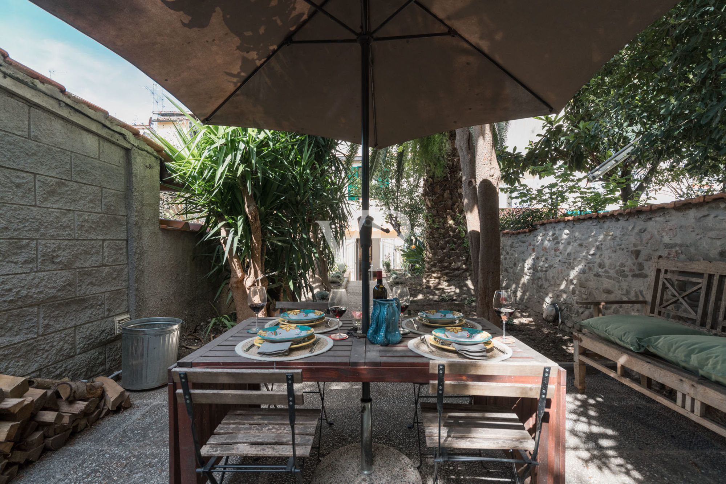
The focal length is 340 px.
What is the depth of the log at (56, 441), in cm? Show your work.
Endpoints: (44, 444), (69, 435)
Real size: about 14.4 cm
Size in pixels = sqrt((69 - 44)^2 + (444 - 435)^2) = 27 px
Distance = focal length * real size / size in pixels = 340 * 14.4 / 27 = 181.3 cm
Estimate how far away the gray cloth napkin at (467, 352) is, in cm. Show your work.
Endpoints: (451, 346), (486, 347)
Real size: about 13.9 cm
Size in pixels = sqrt((486 - 451)^2 + (347 - 346)^2) = 35 px
Distance = focal length * real size / size in pixels = 340 * 13.9 / 35 = 135.0 cm
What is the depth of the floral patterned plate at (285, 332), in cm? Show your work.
Endpoints: (257, 333), (314, 332)
Real size: about 26.2 cm
Size in pixels = sqrt((314 - 257)^2 + (333 - 332)^2) = 57 px
Distance = focal length * real size / size in pixels = 340 * 26.2 / 57 = 156.3 cm
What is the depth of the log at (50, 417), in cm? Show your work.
Endpoints: (33, 416), (63, 418)
Real size: about 16.3 cm
Size in pixels = sqrt((63 - 33)^2 + (418 - 416)^2) = 30 px
Distance = focal length * real size / size in pixels = 340 * 16.3 / 30 = 184.7 cm
